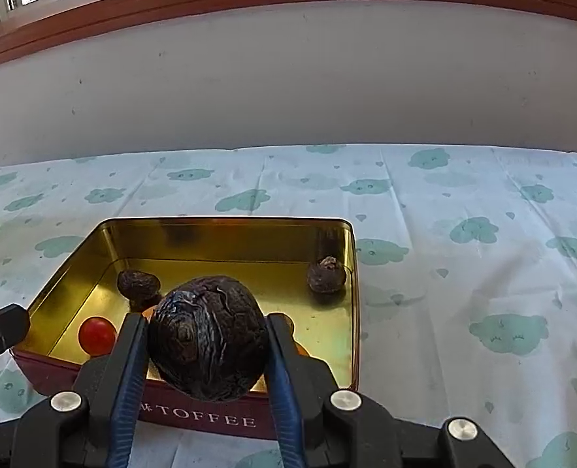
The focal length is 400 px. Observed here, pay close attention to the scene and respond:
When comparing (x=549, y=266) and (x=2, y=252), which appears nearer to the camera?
(x=549, y=266)

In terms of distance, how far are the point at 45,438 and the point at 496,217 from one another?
1.533ft

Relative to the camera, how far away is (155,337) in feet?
0.36

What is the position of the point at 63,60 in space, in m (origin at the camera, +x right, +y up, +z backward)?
(-0.452, 0.366, -0.679)

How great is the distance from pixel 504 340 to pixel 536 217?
0.697 feet

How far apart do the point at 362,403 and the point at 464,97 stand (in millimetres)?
707

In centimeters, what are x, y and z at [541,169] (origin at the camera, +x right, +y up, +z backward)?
(39.2, 9.1, -51.9)

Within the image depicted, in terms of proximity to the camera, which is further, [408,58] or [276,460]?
[408,58]

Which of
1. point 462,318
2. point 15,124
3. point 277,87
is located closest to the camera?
point 462,318

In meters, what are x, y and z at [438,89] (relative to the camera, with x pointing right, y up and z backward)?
(0.278, 0.250, -0.651)

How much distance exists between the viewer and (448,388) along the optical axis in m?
0.25

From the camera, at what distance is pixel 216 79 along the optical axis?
2.246 feet

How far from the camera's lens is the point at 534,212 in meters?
0.42

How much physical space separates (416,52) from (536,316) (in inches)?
19.69

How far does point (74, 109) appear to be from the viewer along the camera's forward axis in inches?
29.01

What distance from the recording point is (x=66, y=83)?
0.71 metres

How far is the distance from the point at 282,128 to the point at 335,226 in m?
0.43

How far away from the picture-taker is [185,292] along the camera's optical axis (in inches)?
4.34

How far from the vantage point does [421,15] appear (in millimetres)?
587

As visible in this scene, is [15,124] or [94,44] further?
[15,124]

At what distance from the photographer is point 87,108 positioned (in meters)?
0.73

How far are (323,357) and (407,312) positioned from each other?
0.08 m

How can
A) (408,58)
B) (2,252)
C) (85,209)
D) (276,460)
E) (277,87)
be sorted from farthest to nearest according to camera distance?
(277,87), (408,58), (85,209), (2,252), (276,460)
